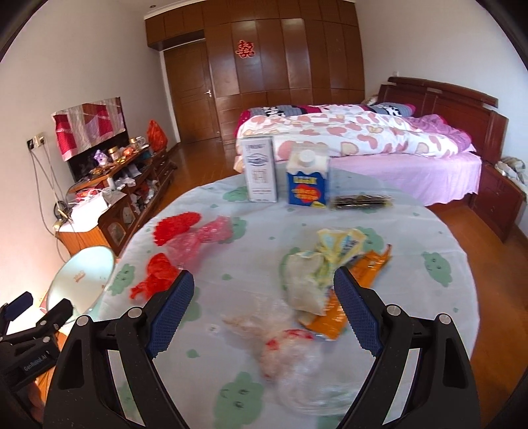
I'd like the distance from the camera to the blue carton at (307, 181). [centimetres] 35.4 cm
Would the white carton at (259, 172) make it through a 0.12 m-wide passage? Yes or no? Yes
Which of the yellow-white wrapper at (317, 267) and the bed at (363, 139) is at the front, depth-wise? The yellow-white wrapper
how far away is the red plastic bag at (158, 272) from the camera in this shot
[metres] 0.207 m
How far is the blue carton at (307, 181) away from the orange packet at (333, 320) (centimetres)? 24.4 cm
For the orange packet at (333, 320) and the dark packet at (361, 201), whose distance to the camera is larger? The dark packet
